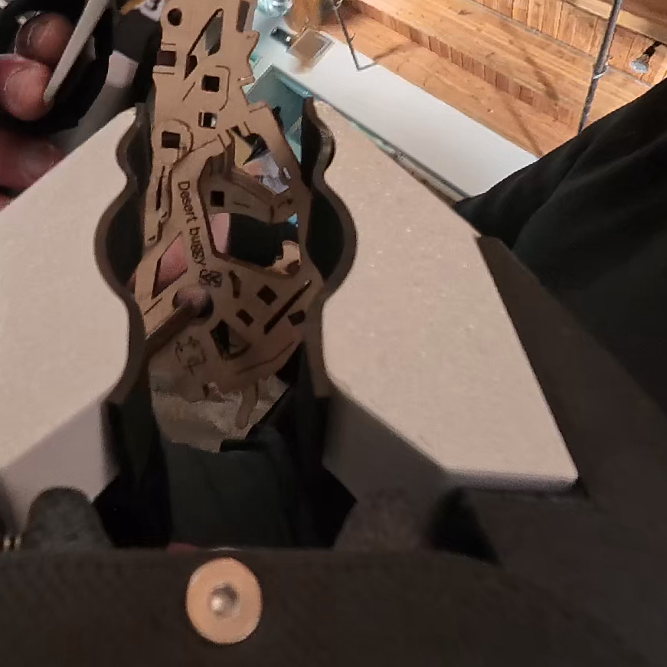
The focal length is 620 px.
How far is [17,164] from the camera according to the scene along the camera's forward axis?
0.19 metres

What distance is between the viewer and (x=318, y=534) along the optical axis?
38.2 cm

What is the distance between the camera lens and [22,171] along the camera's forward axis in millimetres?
193

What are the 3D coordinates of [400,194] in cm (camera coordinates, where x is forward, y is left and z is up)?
(10.3, -1.1, 2.4)

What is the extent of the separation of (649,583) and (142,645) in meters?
0.04

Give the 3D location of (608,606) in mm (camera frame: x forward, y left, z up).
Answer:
(64, -22, -21)

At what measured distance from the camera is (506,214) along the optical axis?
43.8 centimetres

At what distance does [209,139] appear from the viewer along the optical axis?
0.405ft

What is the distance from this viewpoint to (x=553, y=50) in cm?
479.5

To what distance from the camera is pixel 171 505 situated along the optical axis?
364 mm

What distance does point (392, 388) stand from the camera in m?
0.08

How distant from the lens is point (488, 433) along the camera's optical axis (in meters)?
0.07

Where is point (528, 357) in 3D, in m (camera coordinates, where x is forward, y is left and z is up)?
(0.082, -0.023, -0.001)
